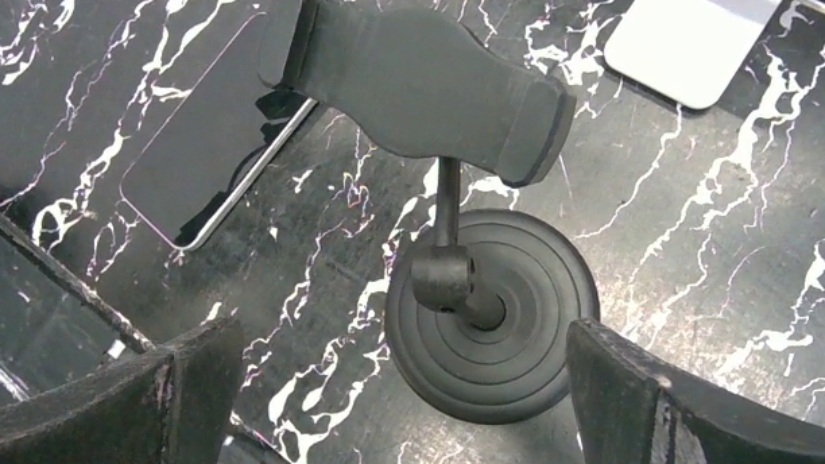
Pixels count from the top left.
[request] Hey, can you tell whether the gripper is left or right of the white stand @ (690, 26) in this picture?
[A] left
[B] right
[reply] A
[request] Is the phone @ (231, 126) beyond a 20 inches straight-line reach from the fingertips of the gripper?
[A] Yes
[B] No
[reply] B
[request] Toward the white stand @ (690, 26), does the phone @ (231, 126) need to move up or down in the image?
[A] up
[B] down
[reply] A
